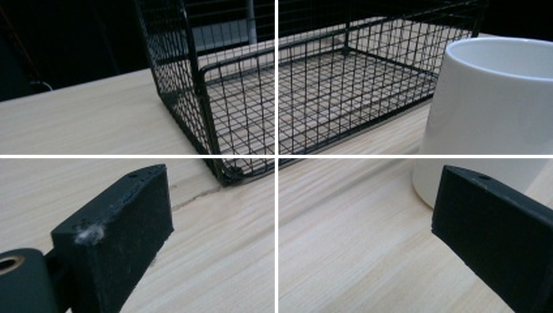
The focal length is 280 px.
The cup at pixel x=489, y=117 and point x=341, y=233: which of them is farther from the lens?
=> Point x=341, y=233
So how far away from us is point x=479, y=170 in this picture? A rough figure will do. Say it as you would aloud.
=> Sixteen centimetres
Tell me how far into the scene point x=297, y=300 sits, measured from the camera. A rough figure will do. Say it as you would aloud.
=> Fifteen centimetres
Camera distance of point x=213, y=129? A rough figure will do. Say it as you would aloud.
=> Eighteen centimetres
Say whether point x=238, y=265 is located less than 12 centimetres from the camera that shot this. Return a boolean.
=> False
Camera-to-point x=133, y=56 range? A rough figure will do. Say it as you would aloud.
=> One hundred eighty-eight centimetres
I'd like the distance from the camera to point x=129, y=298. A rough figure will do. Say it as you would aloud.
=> Fifteen centimetres
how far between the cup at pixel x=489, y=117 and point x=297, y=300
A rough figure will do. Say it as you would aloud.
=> Fourteen centimetres
